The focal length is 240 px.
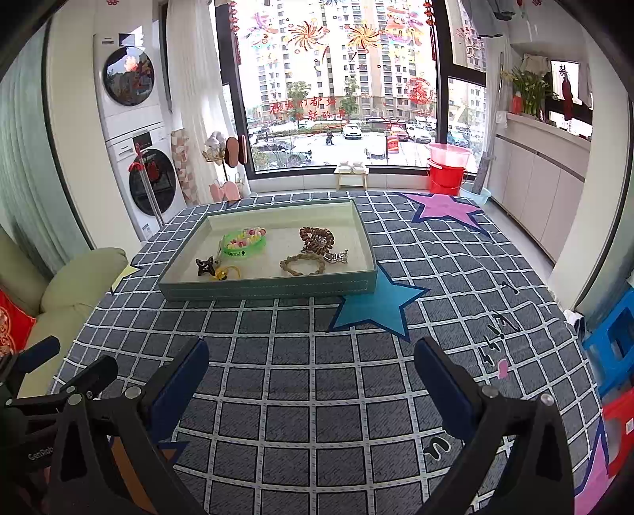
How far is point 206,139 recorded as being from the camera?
1.701 meters

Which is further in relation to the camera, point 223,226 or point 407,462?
point 223,226

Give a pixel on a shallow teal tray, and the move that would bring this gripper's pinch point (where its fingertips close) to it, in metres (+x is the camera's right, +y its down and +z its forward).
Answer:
[269,287], offset (-0.050, -0.017, 0.155)

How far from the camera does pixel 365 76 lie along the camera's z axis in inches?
58.59

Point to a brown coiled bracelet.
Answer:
(317, 237)

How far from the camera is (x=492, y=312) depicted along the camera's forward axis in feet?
0.778

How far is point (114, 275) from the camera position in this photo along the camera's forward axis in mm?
540

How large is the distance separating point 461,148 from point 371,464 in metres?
2.222

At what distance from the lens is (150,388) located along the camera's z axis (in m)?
0.060

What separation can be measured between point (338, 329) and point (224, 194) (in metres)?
1.862

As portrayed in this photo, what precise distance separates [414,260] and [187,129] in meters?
2.108

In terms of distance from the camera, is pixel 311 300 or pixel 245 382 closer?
pixel 245 382

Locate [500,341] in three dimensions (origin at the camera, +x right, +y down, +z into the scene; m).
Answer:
(0.214, 0.080, 0.205)

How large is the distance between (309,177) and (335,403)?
2.093 metres

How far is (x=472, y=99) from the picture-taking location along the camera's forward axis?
138.0 centimetres

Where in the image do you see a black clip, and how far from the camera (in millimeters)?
[205,266], 339 millimeters

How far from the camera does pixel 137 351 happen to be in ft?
0.793

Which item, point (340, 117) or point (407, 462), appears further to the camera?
point (340, 117)

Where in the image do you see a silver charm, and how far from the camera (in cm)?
(337, 257), 34.6 cm

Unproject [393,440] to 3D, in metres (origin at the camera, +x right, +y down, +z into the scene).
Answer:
(0.068, 0.139, 0.155)

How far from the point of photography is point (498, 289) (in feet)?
0.867

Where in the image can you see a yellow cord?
(229, 271)
